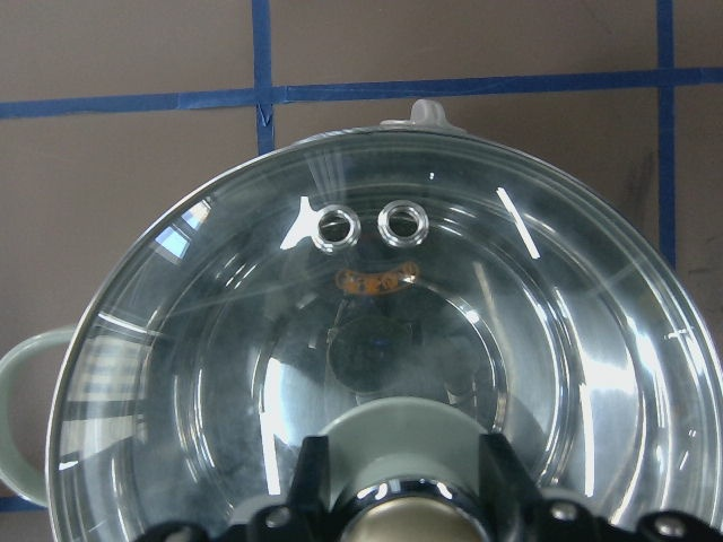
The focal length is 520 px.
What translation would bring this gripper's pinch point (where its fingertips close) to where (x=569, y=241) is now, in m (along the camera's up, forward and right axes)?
(0.070, 0.036, 0.065)

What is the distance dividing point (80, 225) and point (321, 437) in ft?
0.784

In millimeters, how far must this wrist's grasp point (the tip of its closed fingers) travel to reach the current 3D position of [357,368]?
120

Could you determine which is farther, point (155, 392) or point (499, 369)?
point (499, 369)

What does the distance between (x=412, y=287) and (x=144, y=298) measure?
0.135 m

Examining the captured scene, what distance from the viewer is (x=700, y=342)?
0.179 m

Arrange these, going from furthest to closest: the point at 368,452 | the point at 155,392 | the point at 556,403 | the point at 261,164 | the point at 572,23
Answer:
the point at 572,23
the point at 556,403
the point at 155,392
the point at 261,164
the point at 368,452

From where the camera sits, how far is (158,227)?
17.6 centimetres

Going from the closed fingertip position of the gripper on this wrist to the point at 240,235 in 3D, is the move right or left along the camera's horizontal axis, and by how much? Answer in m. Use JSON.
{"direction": "left", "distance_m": 0.059}

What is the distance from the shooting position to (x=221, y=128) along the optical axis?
308mm

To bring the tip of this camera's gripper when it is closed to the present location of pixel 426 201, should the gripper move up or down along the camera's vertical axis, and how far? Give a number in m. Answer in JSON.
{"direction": "up", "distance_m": 0.086}

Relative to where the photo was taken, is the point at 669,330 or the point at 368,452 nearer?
the point at 368,452

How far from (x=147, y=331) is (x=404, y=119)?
0.193 meters

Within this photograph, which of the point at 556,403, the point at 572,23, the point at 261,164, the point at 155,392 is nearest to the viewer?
the point at 261,164

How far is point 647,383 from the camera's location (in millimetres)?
199

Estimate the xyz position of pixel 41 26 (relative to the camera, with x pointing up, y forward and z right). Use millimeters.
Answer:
(141, 302, -191)

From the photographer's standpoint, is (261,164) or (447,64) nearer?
(261,164)

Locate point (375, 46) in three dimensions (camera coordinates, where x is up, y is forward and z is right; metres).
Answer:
(0.130, 0.308, 0.004)

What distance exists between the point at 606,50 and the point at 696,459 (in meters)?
0.234

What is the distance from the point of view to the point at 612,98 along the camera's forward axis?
312mm

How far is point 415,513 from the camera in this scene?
122 mm

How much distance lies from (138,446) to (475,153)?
0.556 feet

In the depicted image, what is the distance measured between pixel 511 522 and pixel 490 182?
117mm

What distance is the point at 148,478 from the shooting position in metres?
0.209

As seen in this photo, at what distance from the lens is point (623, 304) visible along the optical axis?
7.68 inches

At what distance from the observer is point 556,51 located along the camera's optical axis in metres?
0.310

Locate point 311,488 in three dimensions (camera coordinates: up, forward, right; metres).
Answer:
(-0.051, 0.120, -0.013)
